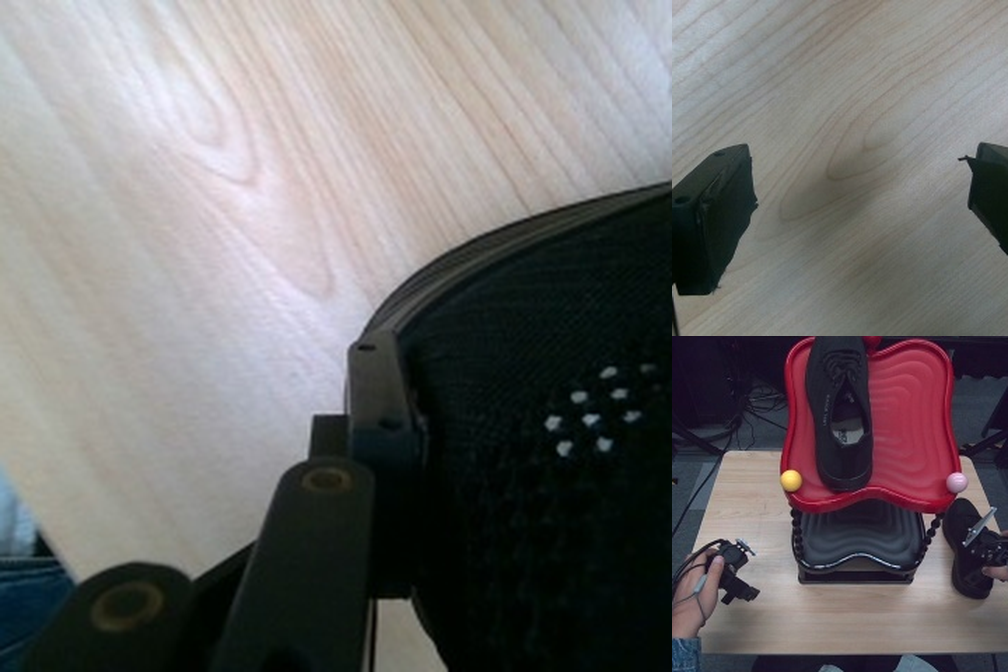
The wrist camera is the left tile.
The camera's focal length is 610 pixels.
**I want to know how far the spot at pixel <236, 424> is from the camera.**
about 17.6cm

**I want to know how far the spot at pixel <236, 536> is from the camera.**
about 18.1cm

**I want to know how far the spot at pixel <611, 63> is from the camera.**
about 14.2cm

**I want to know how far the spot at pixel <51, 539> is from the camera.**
about 19.3cm

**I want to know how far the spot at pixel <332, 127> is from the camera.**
about 15.8cm

